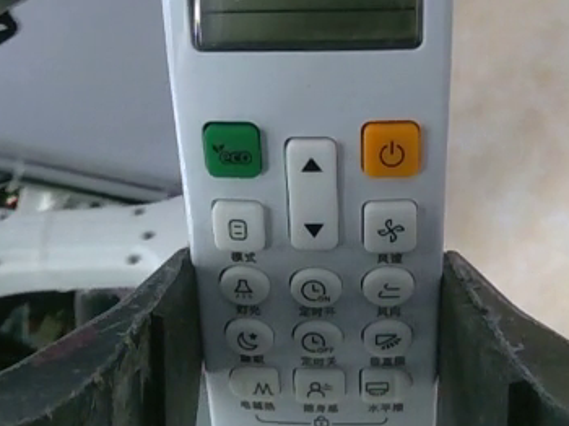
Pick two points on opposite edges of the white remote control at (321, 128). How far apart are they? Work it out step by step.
Actual size ≈ 4.3 cm
Opposite edges: (178, 128), (446, 128)
Size in the image = 446 − 178 = 268 px
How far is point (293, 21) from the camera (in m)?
0.107
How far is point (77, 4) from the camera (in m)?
0.685
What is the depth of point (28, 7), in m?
0.672
